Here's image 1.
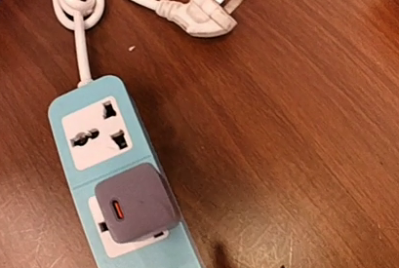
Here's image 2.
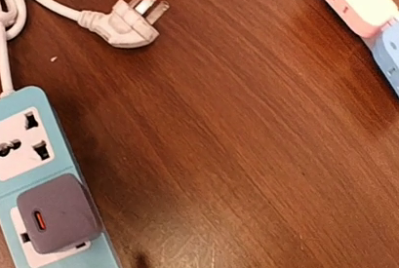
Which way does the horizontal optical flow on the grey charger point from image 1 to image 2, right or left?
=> Left
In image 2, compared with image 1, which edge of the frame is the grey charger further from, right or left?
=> Right
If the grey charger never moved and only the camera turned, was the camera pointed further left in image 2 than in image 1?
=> No
